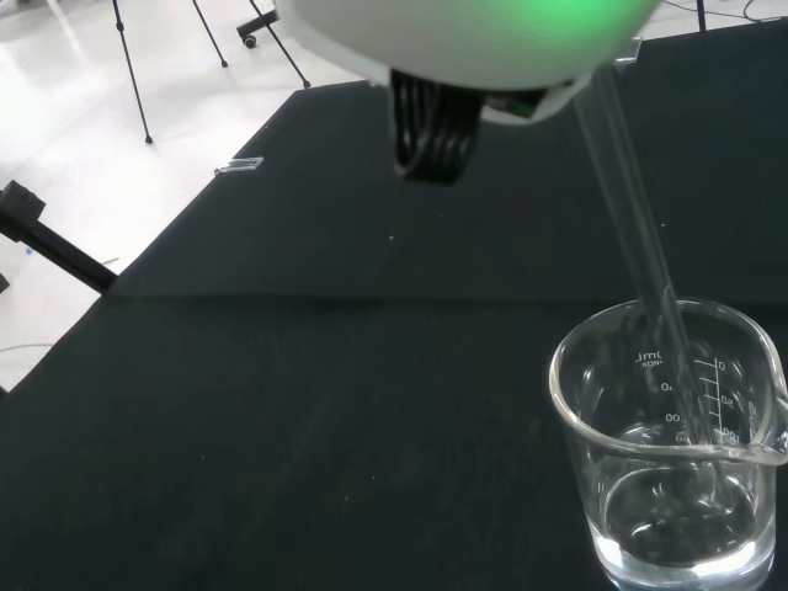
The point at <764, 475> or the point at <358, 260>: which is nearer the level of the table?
It's the point at <358, 260>.

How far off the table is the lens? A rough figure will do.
It's 28 centimeters up.

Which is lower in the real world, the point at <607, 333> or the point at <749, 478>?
The point at <749, 478> is lower.

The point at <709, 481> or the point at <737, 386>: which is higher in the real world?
The point at <737, 386> is higher.

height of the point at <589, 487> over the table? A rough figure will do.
Its height is 5 centimeters.

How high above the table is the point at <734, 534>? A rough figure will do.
Its height is 2 centimeters.

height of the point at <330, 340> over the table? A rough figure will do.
It's 0 centimeters up.

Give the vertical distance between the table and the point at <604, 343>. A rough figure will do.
Its height is 9 centimeters.

